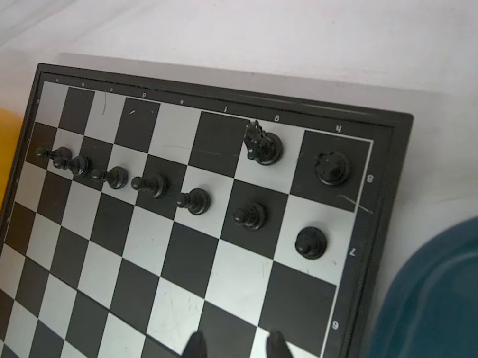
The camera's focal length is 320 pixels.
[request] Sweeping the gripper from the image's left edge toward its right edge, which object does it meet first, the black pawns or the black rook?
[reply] the black pawns
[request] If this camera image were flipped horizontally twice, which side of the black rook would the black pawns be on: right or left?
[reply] left
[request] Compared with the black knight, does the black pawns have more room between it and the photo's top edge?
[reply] yes
